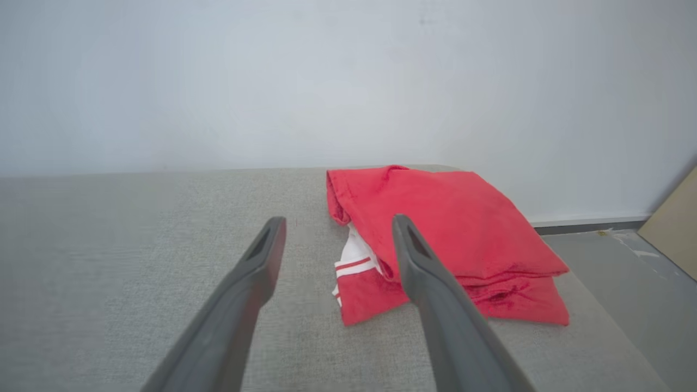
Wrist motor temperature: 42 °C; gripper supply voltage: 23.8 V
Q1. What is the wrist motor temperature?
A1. The wrist motor temperature is 42 °C.

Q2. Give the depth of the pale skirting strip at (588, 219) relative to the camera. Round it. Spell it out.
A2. eighty-one centimetres

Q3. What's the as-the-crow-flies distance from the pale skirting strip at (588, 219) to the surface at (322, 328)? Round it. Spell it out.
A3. ninety-eight centimetres

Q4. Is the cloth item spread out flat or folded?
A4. It is loosely folded over on itself.

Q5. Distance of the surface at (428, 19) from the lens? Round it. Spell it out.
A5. forty-four centimetres

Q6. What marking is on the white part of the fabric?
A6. It has red stripes running across it.

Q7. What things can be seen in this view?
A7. Red cloth, grey surface, pale wall, gripper fingers, tan panel

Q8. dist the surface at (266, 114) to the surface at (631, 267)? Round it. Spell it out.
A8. one hundred eight centimetres

